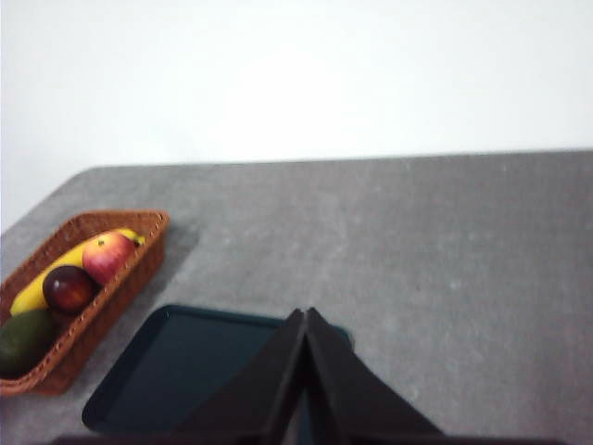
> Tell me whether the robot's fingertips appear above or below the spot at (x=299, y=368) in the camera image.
above
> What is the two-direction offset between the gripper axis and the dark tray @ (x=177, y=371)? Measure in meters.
left: 0.139; down: 0.249
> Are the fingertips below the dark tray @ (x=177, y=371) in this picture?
no
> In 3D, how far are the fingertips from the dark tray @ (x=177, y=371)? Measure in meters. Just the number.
0.390
